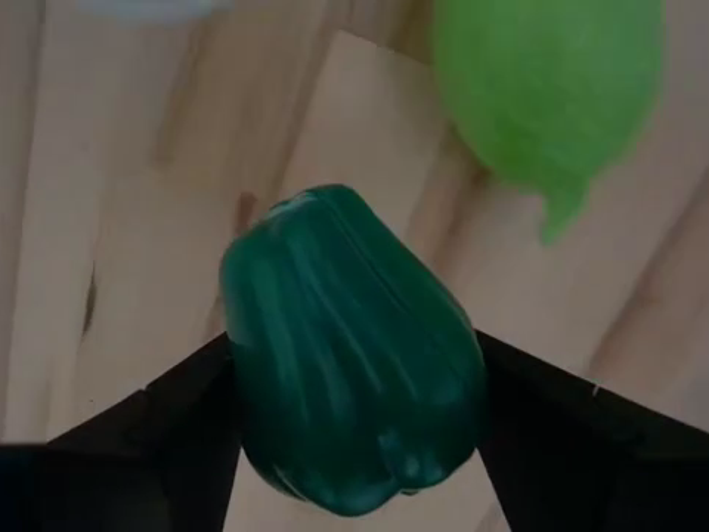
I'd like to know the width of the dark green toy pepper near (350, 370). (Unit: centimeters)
about 3.8 centimeters
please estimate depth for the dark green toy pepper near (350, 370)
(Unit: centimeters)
about 7.0 centimeters
